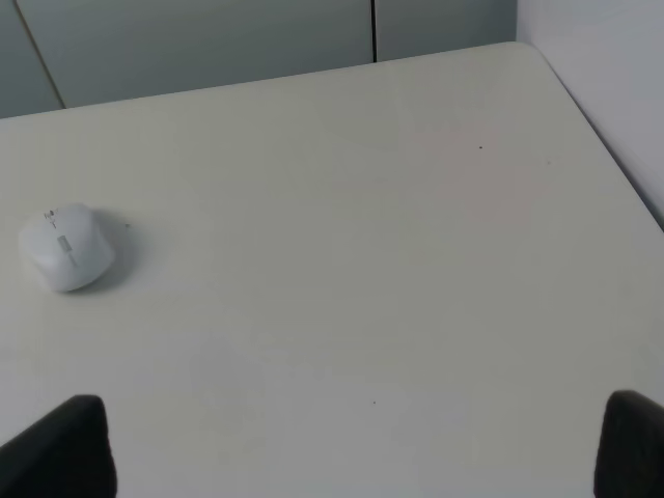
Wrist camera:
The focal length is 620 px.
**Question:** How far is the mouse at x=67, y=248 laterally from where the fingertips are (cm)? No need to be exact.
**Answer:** Measured sideways from the fingers, the position of the mouse at x=67, y=248 is 20 cm to the left.

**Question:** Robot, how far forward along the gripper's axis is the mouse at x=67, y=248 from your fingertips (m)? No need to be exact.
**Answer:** Measured along the approach axis, the fingertips are short of the mouse at x=67, y=248 by 0.34 m.

